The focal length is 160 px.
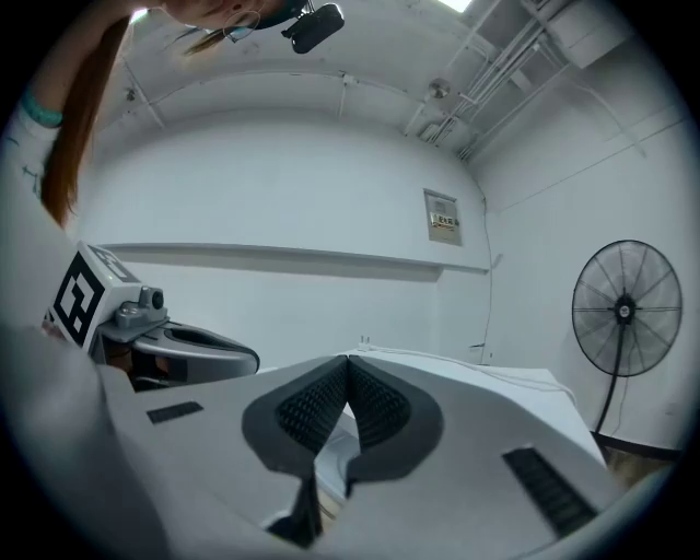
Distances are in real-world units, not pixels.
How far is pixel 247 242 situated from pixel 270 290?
0.389 m

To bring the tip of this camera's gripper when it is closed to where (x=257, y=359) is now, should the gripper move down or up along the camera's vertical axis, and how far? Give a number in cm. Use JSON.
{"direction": "down", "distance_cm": 2.6}

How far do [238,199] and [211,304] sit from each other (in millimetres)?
843

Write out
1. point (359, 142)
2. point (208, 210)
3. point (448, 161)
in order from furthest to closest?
point (448, 161), point (359, 142), point (208, 210)

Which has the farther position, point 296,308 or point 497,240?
point 497,240

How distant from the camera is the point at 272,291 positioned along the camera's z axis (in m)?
1.169

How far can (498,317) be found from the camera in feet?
4.164

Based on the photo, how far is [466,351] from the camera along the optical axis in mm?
1302

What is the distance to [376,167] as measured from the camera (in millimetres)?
1331

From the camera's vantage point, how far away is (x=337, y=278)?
1.277 m

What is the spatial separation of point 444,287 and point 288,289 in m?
1.328

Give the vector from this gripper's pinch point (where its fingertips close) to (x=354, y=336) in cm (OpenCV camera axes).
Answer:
(3.9, 42.4, 113.7)

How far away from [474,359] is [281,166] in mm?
2479

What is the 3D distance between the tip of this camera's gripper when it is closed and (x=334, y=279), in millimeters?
1172

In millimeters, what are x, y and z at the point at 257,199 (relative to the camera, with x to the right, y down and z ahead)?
(-706, -574, 1090)

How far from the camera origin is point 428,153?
1.513 metres

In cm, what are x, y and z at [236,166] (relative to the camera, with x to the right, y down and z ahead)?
(-96.0, -91.5, 107.7)

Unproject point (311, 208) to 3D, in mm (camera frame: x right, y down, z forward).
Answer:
(-295, -499, 1163)

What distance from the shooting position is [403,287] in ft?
4.514

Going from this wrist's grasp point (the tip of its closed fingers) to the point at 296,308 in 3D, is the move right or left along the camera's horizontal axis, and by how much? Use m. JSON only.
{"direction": "left", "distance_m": 0.396}

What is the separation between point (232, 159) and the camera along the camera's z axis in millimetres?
1073

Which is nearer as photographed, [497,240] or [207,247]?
[207,247]

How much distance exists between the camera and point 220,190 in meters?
1.035

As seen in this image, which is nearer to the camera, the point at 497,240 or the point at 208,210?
the point at 208,210

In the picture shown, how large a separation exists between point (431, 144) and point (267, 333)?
2588 millimetres

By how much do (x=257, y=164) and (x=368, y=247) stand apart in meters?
1.158

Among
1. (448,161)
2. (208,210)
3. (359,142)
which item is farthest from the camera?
(448,161)
